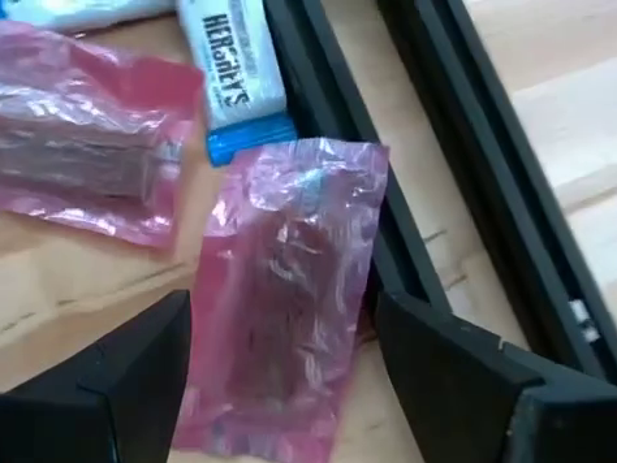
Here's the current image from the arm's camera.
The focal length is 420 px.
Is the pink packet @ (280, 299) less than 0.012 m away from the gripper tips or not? no
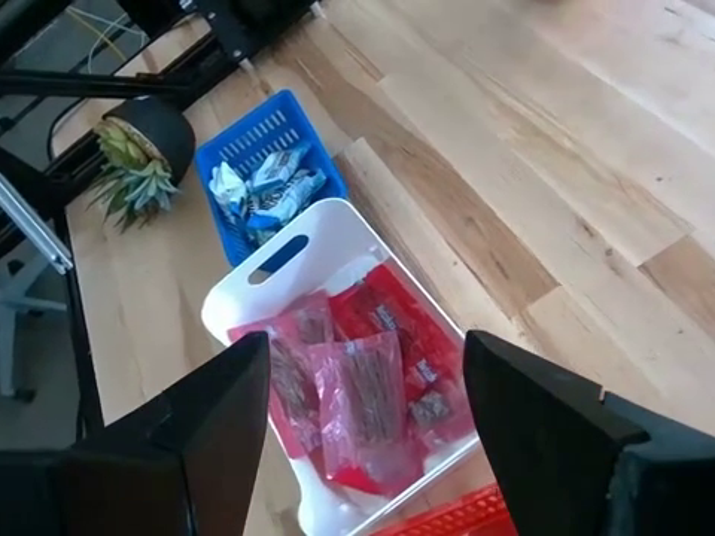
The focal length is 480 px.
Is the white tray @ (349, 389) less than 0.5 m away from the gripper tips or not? yes
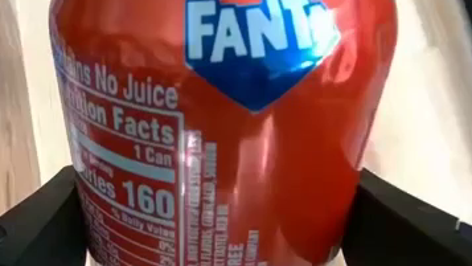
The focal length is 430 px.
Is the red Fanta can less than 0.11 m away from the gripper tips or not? yes
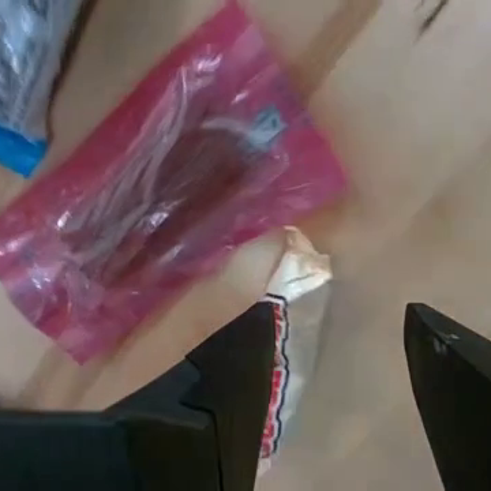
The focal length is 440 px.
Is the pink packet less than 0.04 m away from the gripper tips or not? no
